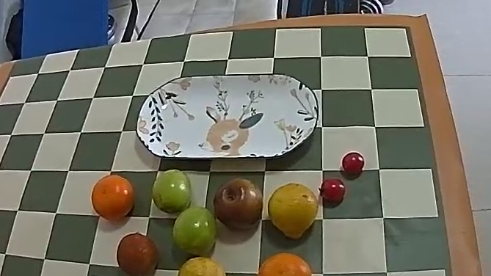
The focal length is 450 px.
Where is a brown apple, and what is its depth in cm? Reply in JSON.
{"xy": [239, 200], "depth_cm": 55.5}
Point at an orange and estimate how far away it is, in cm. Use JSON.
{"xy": [284, 275], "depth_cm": 50.8}
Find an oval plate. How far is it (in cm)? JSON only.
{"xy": [198, 117], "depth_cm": 69.1}
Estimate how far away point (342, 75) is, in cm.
73.9
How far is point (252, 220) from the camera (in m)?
0.566
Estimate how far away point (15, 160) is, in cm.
66.6
